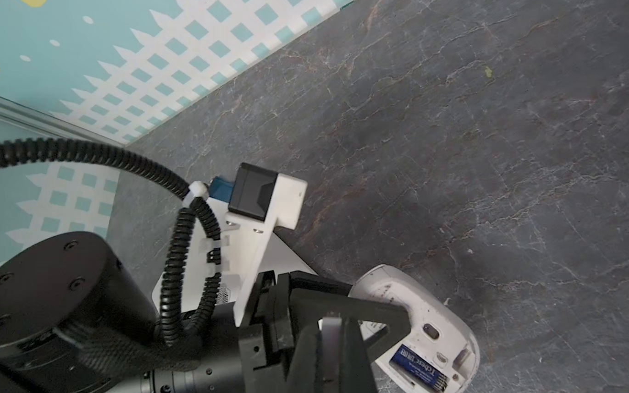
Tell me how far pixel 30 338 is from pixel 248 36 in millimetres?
544

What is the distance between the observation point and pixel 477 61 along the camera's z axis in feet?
1.04

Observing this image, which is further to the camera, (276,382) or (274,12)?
(274,12)

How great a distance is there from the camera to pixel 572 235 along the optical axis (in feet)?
0.79

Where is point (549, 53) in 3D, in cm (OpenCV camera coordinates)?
(22.5, -12.8, 27.9)

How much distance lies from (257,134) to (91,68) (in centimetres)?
40.4

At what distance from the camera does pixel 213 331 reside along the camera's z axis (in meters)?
0.20

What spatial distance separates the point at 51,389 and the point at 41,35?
638mm

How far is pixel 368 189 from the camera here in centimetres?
35.9

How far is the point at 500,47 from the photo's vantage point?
30.8 centimetres

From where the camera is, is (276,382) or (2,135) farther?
(2,135)

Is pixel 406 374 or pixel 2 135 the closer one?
pixel 406 374

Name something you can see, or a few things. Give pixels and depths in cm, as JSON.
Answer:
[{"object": "blue battery", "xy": [419, 368], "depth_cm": 22.2}]

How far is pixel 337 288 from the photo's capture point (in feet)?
0.74

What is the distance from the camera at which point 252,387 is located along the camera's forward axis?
0.579 feet

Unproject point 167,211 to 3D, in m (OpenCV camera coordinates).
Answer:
(-0.282, 0.025, 0.605)

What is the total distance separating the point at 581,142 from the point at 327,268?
267mm

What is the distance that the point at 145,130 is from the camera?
81.0 cm
